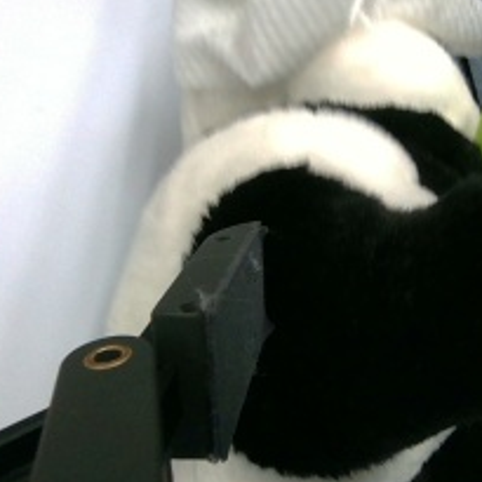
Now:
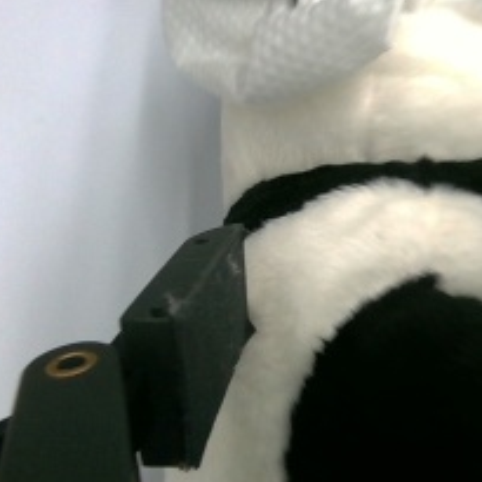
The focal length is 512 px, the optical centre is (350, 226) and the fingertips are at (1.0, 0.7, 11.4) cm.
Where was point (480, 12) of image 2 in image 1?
[428, 28]
